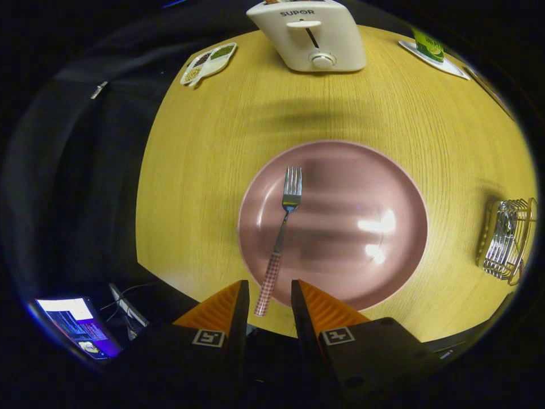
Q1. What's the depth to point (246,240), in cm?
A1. Looks like 22.3 cm.

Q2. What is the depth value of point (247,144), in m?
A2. Approximately 0.257 m.

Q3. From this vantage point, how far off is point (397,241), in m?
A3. The depth is 0.164 m.

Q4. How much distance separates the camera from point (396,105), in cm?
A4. Roughly 16.7 cm from the viewpoint.

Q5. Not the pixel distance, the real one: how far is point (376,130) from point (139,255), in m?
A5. 0.580 m or so.

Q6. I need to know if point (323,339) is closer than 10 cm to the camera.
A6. Yes

